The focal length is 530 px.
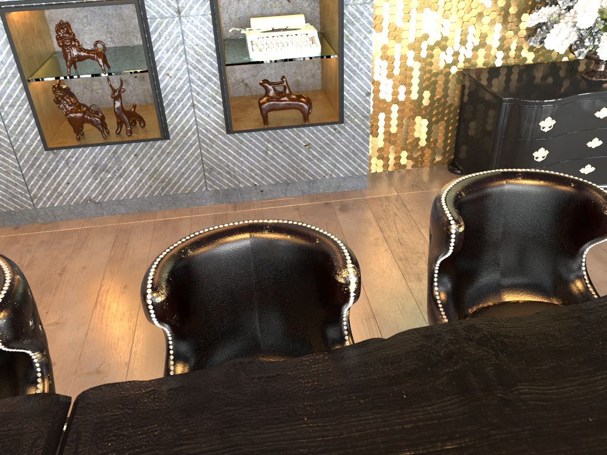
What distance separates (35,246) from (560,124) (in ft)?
10.8

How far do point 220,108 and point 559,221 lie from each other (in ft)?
7.38

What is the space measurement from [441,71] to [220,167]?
64.5 inches

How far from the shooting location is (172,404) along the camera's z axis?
1.08 metres

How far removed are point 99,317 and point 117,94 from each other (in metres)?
1.33

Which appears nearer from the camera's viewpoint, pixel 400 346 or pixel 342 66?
pixel 400 346

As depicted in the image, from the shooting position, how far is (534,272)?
1.56 m

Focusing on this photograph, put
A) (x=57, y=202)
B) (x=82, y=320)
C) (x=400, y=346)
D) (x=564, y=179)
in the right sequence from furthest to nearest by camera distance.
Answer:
(x=57, y=202) > (x=82, y=320) > (x=564, y=179) > (x=400, y=346)

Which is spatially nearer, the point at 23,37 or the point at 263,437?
the point at 263,437

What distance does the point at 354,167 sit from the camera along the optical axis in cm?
358

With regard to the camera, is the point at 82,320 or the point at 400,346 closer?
the point at 400,346

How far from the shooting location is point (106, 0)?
2802 mm

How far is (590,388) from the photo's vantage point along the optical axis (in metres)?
1.07

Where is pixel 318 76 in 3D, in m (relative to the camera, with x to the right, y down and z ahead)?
(0.11, -1.06, 3.82)

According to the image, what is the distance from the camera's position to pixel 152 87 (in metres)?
3.05

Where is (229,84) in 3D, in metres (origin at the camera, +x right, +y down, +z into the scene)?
(-0.53, -0.98, 3.75)

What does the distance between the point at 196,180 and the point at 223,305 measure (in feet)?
7.33

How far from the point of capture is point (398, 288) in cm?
278

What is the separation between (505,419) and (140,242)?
265 cm

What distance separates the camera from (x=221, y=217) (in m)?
3.46

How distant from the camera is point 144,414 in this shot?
1059 mm

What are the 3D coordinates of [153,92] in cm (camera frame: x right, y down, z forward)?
(-88, -76, 306)

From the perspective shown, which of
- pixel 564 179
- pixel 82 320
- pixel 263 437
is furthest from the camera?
pixel 82 320
